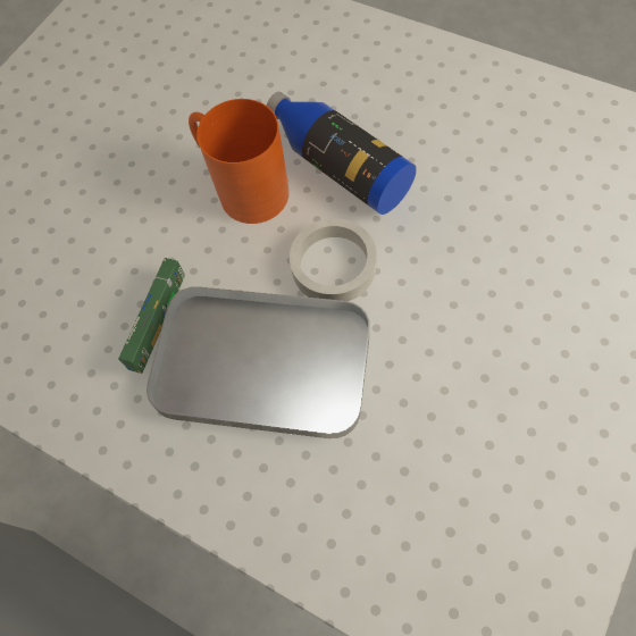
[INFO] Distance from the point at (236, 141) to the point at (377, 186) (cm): 17.7 cm
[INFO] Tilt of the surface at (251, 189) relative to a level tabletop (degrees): 89°
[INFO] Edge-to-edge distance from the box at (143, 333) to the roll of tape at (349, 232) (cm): 12.2 cm
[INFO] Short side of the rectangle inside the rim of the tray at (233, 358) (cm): 14.2 cm
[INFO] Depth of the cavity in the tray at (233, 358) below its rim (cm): 2.0 cm
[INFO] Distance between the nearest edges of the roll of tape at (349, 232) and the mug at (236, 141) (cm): 4.9 cm
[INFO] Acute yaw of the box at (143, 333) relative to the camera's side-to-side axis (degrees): 73°
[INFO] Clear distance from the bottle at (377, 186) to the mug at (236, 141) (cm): 2.2 cm
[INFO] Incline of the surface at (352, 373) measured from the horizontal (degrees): 0°
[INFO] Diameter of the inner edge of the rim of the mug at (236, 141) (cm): 8.4 cm
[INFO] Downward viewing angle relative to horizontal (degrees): 65°
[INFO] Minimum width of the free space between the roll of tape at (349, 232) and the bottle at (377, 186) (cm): 2.6 cm
